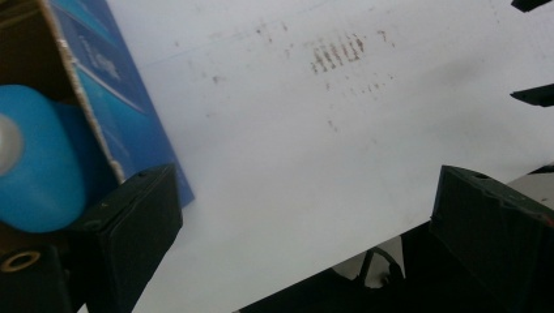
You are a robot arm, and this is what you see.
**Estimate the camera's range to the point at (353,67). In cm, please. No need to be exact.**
34

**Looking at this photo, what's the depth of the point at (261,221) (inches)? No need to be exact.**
13

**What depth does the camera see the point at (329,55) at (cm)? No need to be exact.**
34

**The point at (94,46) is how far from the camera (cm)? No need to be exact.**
20

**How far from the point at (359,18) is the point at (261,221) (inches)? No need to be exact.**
11

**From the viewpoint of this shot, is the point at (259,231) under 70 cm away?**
Yes.

